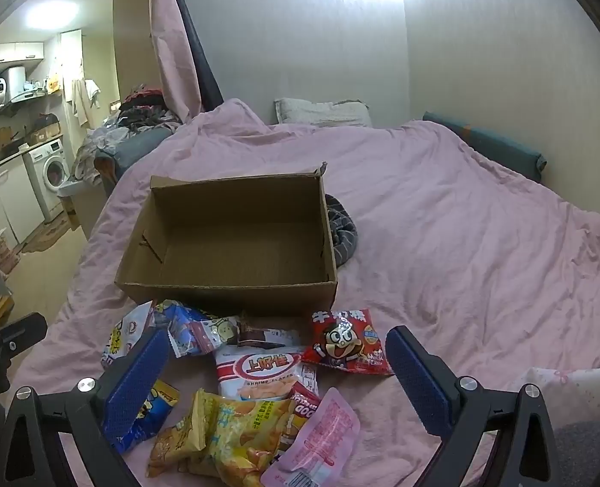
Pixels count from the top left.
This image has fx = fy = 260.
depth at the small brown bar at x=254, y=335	27.5 cm
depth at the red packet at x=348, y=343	25.6 cm
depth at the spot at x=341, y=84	155.4 cm
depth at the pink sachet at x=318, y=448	16.3 cm
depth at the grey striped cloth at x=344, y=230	46.2 cm
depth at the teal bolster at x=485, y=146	91.3 cm
